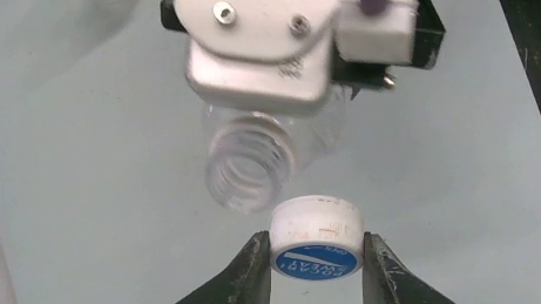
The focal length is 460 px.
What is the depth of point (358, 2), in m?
0.109
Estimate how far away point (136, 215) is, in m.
0.517
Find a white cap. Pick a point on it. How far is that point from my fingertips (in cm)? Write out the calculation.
Where the fingertips would meet: at (318, 241), depth ≈ 14.9 cm
White cap: at (316, 229), depth ≈ 13.0 cm
Ahead = object depth - fingertip depth = 13.0 - 14.9 = -1.9 cm
Right of the fingertips ≈ 0.0 cm
Down from the fingertips ≈ -0.6 cm
Total distance = sqrt(ahead^2 + right^2 + down^2) = sqrt((-1.9)^2 + 0.0^2 + (-0.6)^2) = 2.0 cm
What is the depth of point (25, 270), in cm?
62.4
